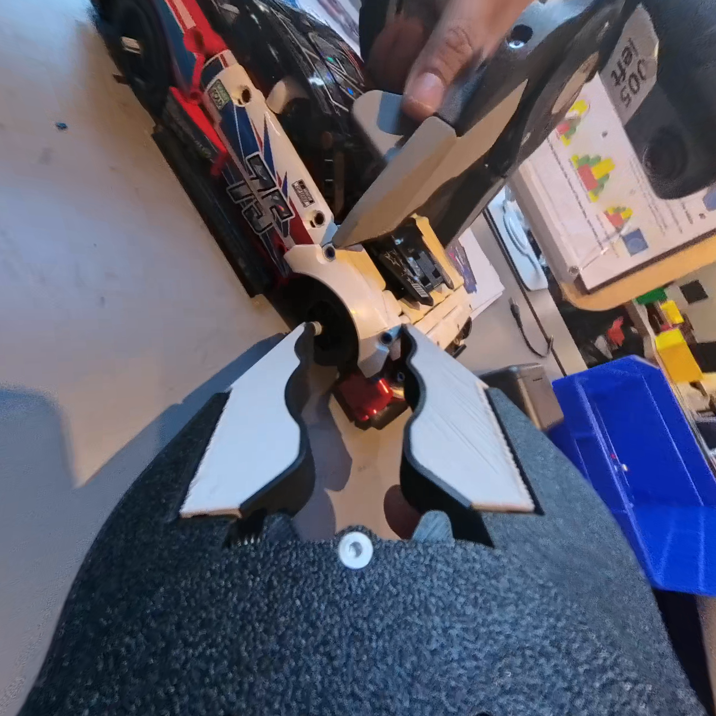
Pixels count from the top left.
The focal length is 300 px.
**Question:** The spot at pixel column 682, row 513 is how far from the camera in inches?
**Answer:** About 16.4 inches.

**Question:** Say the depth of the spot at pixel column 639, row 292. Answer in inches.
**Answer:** About 16.8 inches.

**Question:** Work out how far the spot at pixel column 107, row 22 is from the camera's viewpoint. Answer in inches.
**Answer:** About 6.0 inches.

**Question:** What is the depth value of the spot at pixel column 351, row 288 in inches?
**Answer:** About 5.6 inches.

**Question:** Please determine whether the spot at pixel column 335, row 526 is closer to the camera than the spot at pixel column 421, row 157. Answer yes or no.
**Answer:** No.

